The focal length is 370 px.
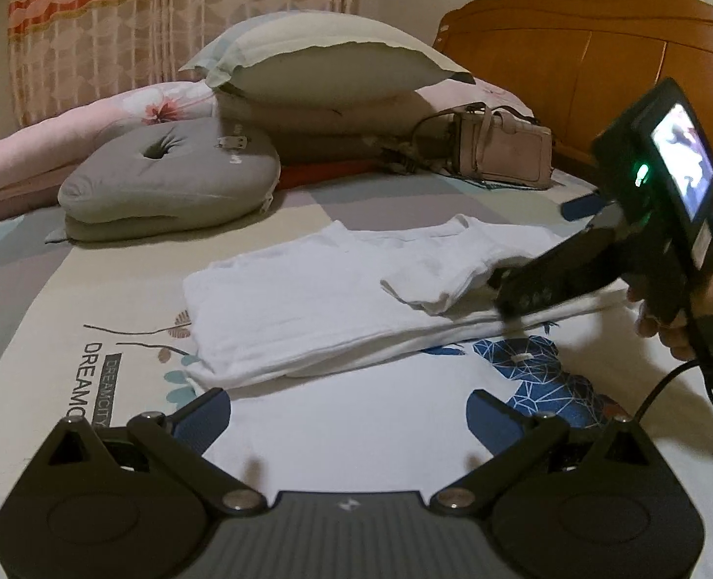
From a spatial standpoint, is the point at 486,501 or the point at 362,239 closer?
the point at 486,501

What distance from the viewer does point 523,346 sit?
0.242 meters

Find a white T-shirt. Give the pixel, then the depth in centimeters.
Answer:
[333,299], 27.3 centimeters

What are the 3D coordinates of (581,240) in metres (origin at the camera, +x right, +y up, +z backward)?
(0.141, 0.033, -0.197)

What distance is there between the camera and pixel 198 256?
0.352 meters

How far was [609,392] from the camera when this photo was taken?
0.199 metres

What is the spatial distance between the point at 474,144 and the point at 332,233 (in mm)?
416

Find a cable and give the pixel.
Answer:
[659, 385]

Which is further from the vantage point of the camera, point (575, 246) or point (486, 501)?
point (575, 246)

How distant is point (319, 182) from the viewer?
57.2 centimetres

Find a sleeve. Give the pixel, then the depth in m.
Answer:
(431, 280), 0.299 m

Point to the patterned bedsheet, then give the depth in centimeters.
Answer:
[94,368], 21.0 centimeters

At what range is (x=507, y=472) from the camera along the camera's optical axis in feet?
0.206

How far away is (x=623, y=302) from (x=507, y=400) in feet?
0.675

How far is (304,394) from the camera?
20.3 centimetres

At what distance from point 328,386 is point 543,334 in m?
0.168

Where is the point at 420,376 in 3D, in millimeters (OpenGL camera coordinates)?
(39, -53, -217)

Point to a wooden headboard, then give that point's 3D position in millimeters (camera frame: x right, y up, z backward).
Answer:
(588, 60), at (642, 646, -708)

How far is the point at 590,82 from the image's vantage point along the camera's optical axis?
71.5cm

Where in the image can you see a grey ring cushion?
(172, 177)

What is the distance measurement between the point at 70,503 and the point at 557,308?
0.320m

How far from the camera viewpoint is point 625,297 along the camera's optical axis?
0.292m
